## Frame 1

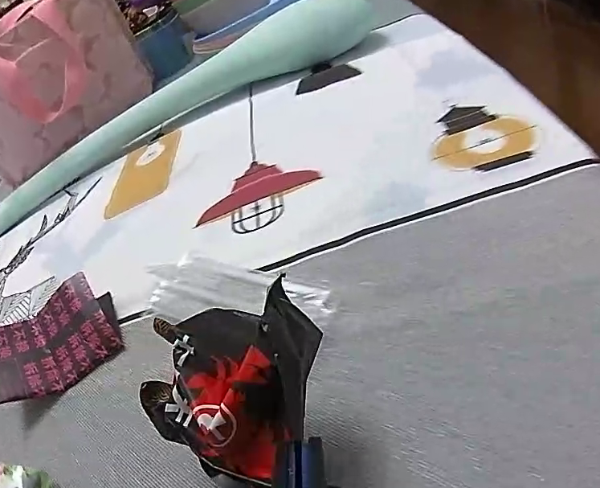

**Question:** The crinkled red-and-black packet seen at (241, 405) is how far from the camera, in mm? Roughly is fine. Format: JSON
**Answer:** {"value_mm": 122}

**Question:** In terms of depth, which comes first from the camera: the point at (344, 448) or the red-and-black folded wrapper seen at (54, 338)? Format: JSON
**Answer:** {"value": "point at (344, 448)"}

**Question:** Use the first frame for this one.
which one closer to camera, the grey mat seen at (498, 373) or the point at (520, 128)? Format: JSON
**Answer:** {"value": "grey mat seen at (498, 373)"}

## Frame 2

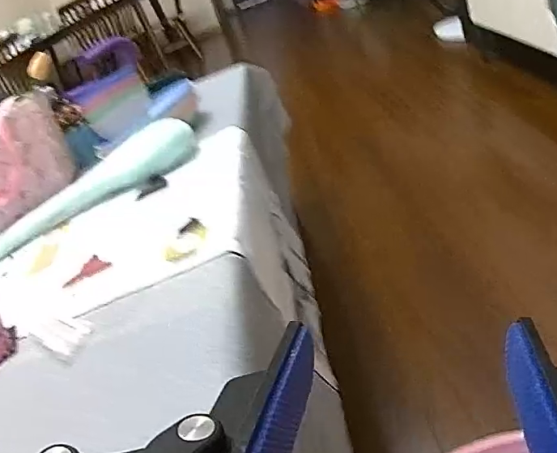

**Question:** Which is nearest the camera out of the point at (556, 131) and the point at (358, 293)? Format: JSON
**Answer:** {"value": "point at (358, 293)"}

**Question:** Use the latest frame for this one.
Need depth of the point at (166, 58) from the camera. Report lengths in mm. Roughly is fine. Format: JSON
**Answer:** {"value_mm": 4008}

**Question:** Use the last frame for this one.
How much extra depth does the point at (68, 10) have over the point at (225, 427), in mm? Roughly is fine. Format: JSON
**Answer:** {"value_mm": 2927}

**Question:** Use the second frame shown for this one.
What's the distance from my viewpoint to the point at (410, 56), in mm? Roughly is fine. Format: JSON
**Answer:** {"value_mm": 2054}

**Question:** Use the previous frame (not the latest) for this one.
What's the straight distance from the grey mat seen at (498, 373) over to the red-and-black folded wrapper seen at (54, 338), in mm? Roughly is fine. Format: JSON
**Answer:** {"value_mm": 217}

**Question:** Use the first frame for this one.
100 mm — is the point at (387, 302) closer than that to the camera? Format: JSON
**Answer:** {"value": false}

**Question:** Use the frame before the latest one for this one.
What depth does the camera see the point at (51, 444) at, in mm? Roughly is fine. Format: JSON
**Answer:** {"value_mm": 203}

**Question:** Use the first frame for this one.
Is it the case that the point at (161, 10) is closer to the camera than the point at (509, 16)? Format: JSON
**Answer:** {"value": true}

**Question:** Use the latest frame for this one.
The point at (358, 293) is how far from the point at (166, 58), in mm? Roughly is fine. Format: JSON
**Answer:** {"value_mm": 3590}

